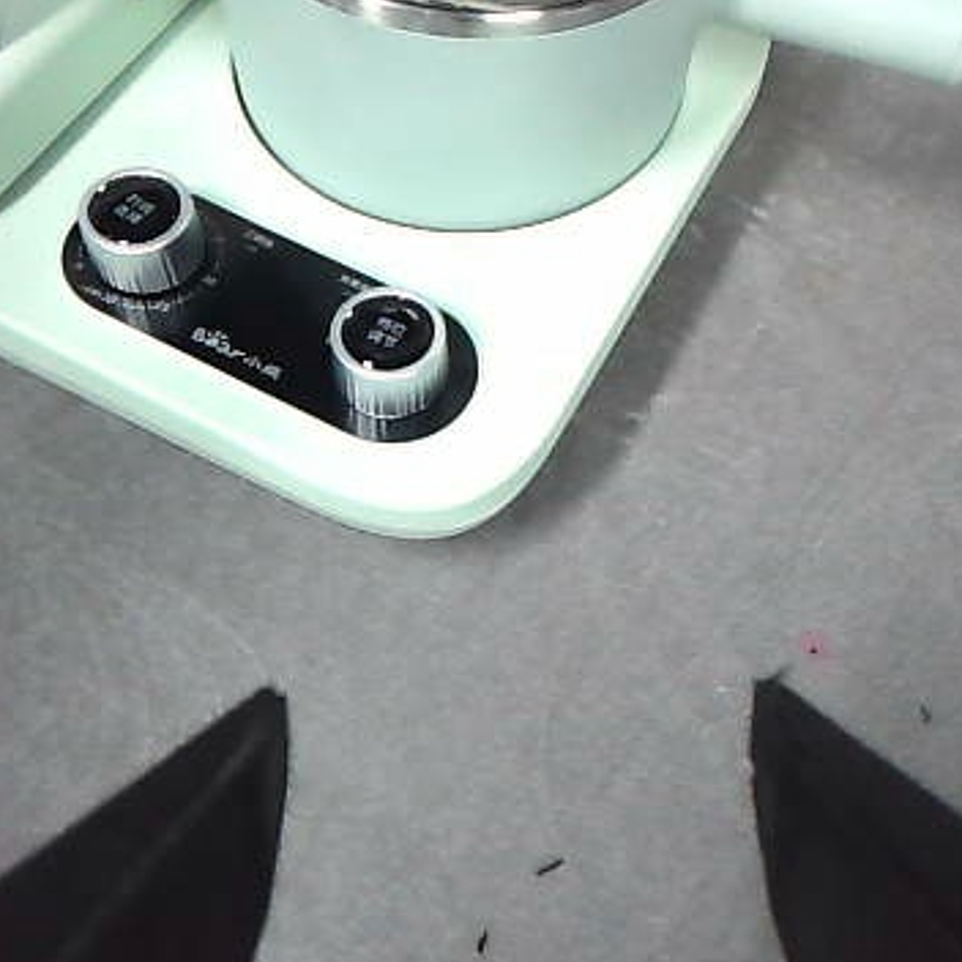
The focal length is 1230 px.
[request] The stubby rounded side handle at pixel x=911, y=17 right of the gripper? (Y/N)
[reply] Y.
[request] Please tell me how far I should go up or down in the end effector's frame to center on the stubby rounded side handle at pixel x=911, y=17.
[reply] Up 54 millimeters.
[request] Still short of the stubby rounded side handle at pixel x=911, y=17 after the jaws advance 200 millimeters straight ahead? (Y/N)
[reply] Y.
